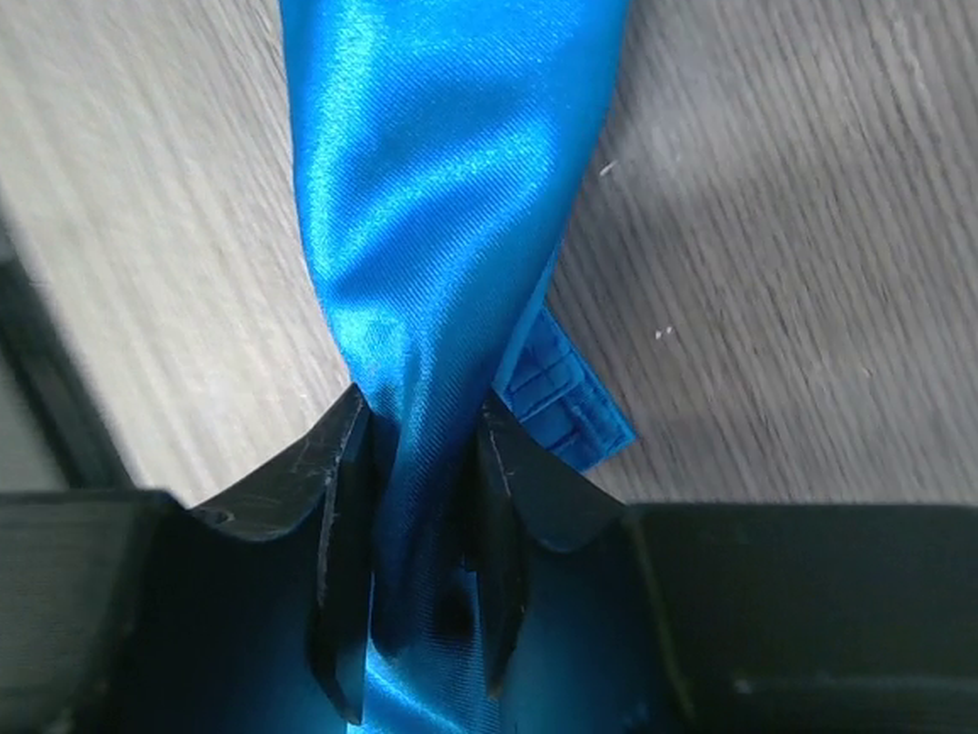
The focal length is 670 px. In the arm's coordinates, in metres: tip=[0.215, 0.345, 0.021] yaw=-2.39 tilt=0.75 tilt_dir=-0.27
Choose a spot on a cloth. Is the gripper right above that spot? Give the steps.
Cloth: pixel (453, 46)
Spot straight below the gripper: (444, 393)
Gap right in the picture ≈ 0.016 m
Gap up in the picture ≈ 0.071 m
Picture right, in the arm's axes = (cos(yaw), sin(yaw)) = (cos(-2.39), sin(-2.39)) = (-0.731, -0.683)
Picture up, in the arm's axes = (-sin(yaw), cos(yaw)) = (0.683, -0.731)
Move = gap right · picture right + gap up · picture up = 0.016 · (-0.731, -0.683) + 0.071 · (0.683, -0.731) = (0.037, -0.063) m
Target = tip + move = (0.215, 0.345) + (0.037, -0.063) = (0.252, 0.282) m
Length of the move = √(0.037² + (-0.063)²) = 0.073 m
Lined up (within 0.02 m)? 0.073 ≥ 0.02, so no
